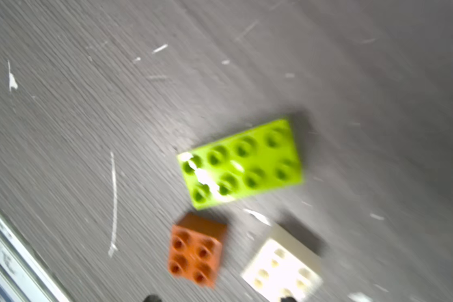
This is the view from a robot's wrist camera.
From the camera, how far is the white square at [283, 271]? Give it in centimeters.
Close to 14.8 centimetres.

camera to the orange square at [197, 256] distance pls
Give it in centimeters.
Estimated at 15.9 centimetres.

How much jaw opening does the orange square at [197, 256] require? Give it in centimeters.
Approximately 3.2 centimetres.

